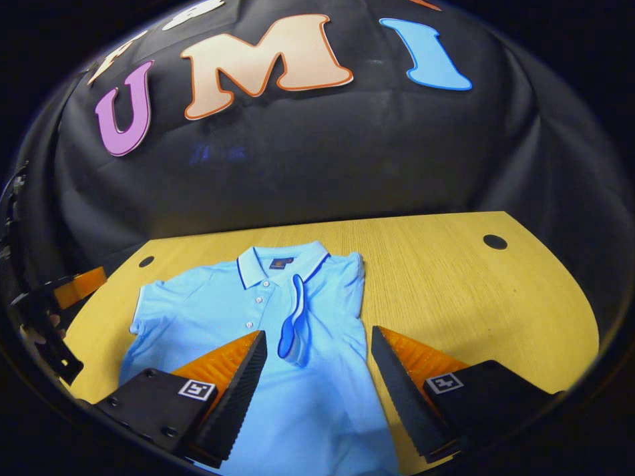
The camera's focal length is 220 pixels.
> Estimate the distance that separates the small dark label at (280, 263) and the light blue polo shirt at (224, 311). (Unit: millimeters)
I get 141 millimeters.
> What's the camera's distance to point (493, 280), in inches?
Roughly 10.0 inches from the viewpoint.
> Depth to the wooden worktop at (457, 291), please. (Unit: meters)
I'd say 0.259 meters.
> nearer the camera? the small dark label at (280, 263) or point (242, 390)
Closer: point (242, 390)
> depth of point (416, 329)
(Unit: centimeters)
Roughly 22.4 centimeters.
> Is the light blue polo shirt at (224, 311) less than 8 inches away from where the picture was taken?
nope
